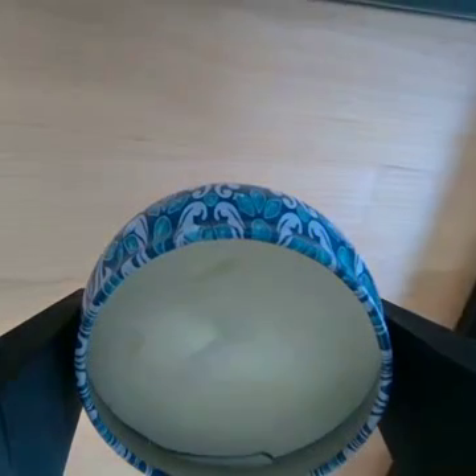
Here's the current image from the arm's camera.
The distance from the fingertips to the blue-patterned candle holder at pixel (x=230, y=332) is 2.7cm.
